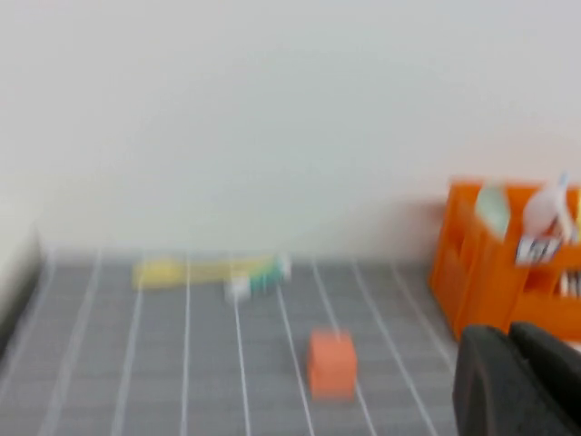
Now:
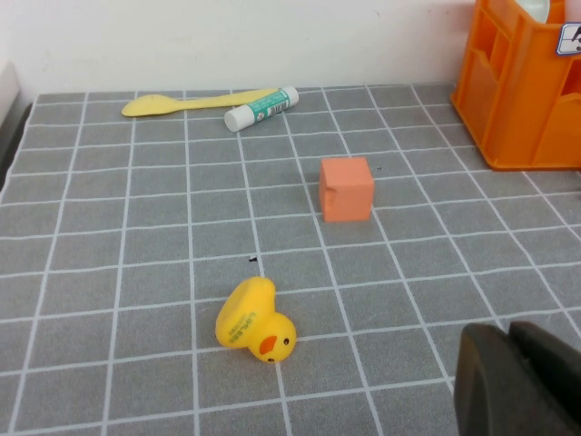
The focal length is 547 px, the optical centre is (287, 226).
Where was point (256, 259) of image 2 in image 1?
[245, 432]
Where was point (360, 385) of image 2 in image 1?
out of view
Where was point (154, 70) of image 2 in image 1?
[164, 241]
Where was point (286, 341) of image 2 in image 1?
out of view
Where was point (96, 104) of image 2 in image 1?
[108, 269]
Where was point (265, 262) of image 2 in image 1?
[253, 434]
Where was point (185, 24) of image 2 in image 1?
[195, 205]
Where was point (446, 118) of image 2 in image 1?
[422, 298]
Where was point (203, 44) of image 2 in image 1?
[210, 222]
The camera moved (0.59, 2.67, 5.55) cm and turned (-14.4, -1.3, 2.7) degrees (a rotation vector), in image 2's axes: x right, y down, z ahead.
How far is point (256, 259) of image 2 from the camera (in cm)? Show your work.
In image 1: (245, 432)
Lens distortion: small
With the camera's turn undone = (245, 432) rotated by (14.4, 1.3, -2.7) degrees = (266, 287)
Disparity in y = 287 − 259 = 28 px
Pixels from centre = 287 − 226 = 61 px
Depth = (focal length × move down − pixels from centre × move ahead) / disparity = (547 × 2.67 − 61 × 5.55) / 28 = (1460.49 − 338.55) / 28 = 1121.94 / 28 = 40.1 cm
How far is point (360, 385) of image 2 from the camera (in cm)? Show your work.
In image 1: out of view, so can't triangulate
Depth ≈ 32.7 cm
